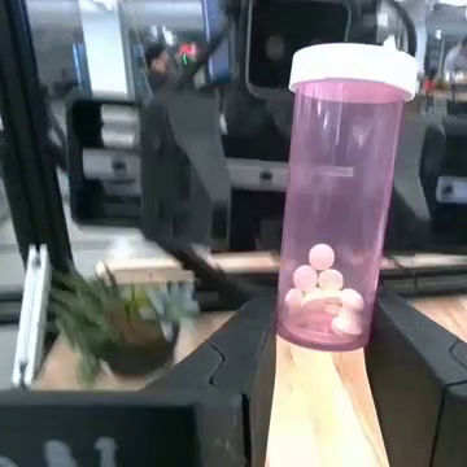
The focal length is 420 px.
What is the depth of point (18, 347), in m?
0.454
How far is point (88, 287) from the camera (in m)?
0.411
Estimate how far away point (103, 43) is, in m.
3.845
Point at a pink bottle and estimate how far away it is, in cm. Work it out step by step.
Position in the image: (352, 78)
Edges: (338, 351), (356, 44)
Apparent size = sqrt((356 - 338)^2 + (351 - 44)^2) = 308 px
Physical size: about 6.6 cm
Distance = focal length * physical size / apparent size = 420 * 6.6 / 308 = 9.0 cm
